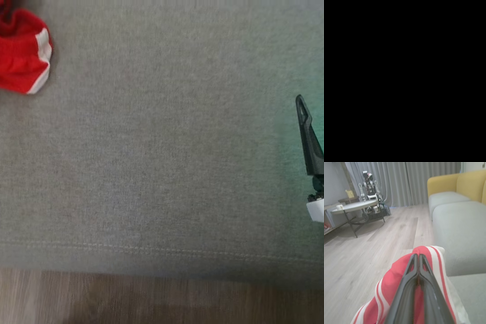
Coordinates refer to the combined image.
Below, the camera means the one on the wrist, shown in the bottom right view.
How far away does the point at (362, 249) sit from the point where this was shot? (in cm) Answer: It's roughly 149.5 cm from the lens.
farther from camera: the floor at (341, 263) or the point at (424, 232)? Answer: I'd go with the point at (424, 232).
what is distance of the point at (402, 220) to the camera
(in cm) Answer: Maybe 226.4 cm.
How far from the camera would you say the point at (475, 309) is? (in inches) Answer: Roughly 10.2 in from the viewpoint.
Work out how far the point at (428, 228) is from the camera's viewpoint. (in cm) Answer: I'd say 164.8 cm.
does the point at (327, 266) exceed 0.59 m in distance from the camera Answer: Yes
